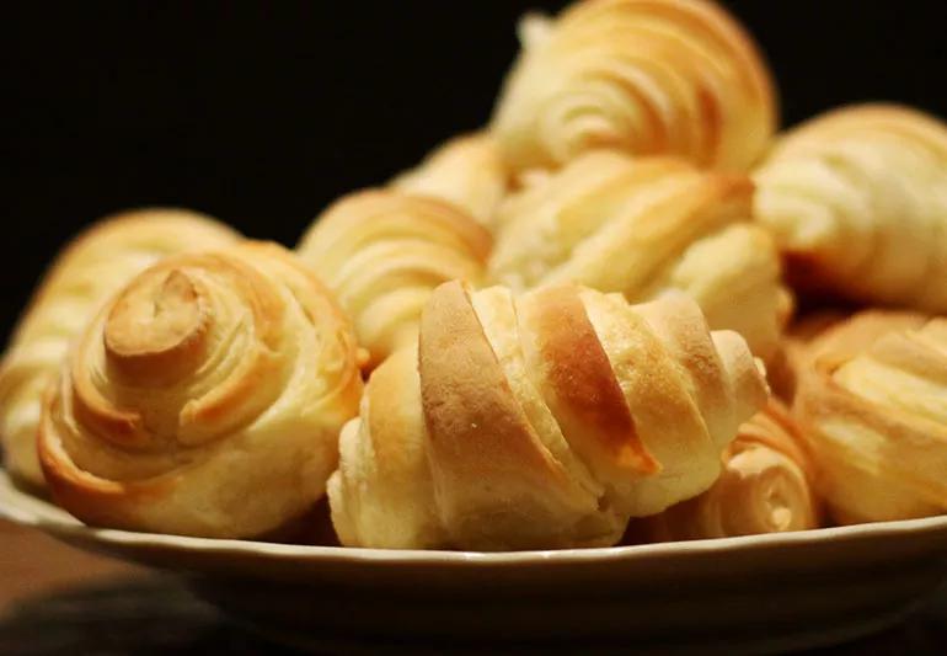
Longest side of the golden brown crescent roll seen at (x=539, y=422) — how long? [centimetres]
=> 8.5 cm
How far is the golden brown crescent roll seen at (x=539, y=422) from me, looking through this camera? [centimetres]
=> 37.3 cm
